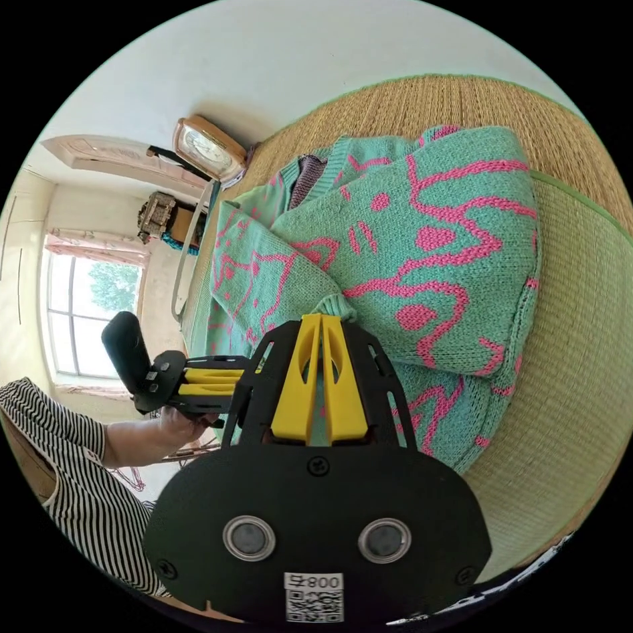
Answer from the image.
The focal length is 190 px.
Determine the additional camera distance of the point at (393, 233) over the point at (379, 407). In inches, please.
3.1 inches

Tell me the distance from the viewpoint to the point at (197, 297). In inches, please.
27.2 inches

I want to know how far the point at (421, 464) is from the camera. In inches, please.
1.6 inches

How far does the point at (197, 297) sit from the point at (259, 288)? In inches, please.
23.8 inches

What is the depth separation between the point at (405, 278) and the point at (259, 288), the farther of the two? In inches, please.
4.7 inches

